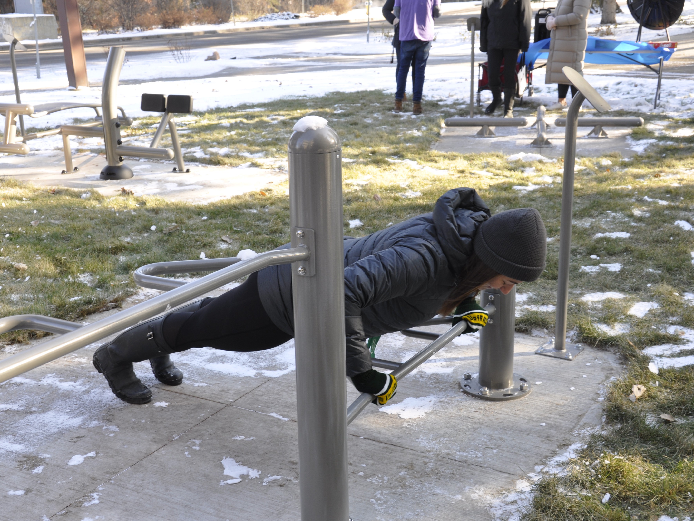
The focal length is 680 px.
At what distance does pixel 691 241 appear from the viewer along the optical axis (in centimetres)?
448

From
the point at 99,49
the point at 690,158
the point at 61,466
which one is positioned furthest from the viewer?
the point at 99,49

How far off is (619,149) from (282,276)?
6.07 metres

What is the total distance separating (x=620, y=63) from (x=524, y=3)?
203 cm

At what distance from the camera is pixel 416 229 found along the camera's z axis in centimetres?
222

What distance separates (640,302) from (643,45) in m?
6.59

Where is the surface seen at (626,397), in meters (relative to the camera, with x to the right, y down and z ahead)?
(1.12, 0.55, 2.74)

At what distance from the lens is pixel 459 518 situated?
2092 millimetres

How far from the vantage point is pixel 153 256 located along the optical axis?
433 centimetres

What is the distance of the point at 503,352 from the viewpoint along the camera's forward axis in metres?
2.82

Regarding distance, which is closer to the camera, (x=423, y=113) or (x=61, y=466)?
(x=61, y=466)

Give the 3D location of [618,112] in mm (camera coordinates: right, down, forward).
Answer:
(3489, -1905, 8790)

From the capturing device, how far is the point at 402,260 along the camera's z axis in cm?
203

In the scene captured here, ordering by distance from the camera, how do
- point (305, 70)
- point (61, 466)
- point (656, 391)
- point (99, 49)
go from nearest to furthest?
point (61, 466) → point (656, 391) → point (305, 70) → point (99, 49)

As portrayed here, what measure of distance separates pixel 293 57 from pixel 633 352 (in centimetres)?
1768

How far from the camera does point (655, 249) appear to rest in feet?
14.3

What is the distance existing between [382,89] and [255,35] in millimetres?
16756

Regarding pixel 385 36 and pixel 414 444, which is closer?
pixel 414 444

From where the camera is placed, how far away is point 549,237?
475 cm

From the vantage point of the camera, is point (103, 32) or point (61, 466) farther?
point (103, 32)

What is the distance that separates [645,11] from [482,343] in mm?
9279

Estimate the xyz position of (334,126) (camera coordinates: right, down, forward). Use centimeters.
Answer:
(-16, -173, 870)

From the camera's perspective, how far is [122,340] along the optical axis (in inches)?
101
